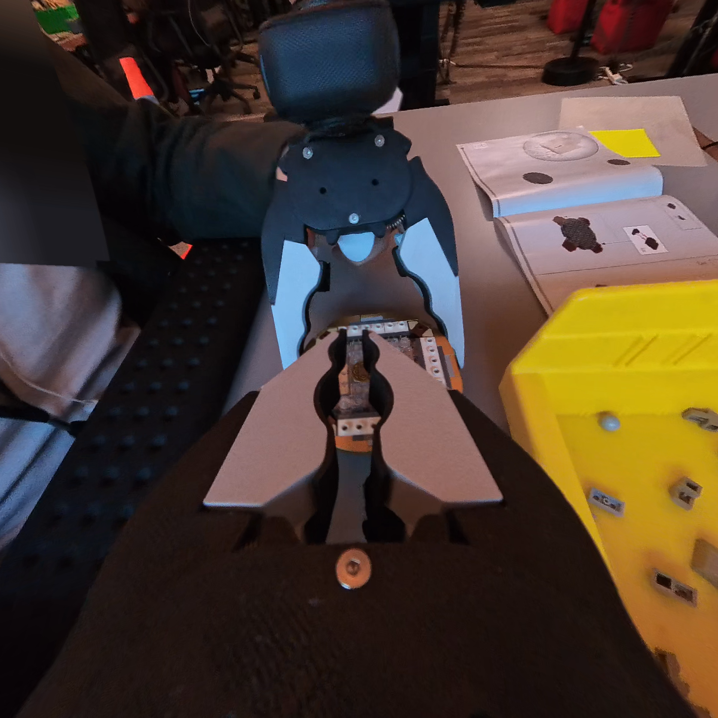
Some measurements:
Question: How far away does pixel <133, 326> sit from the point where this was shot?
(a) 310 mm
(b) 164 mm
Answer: a

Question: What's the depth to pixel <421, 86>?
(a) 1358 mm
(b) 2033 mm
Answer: a

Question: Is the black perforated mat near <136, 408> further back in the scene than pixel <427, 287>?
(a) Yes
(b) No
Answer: a

